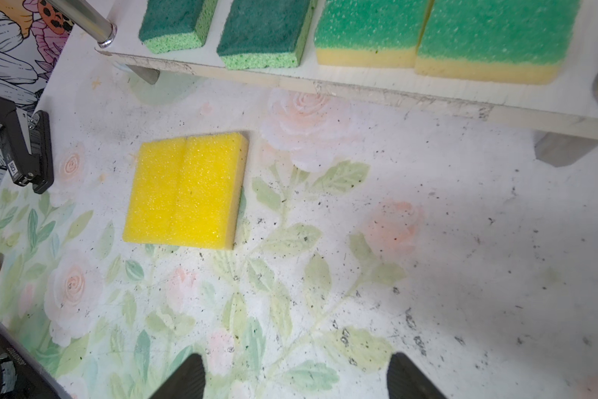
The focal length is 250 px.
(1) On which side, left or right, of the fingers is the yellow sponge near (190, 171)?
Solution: Left, as far as I can tell.
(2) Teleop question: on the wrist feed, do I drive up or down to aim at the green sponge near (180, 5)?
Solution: Up in the wrist-cam view.
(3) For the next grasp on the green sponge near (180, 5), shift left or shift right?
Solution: My answer: left.
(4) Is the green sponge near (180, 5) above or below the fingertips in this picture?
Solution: In the picture, the green sponge near (180, 5) is above the fingertips.
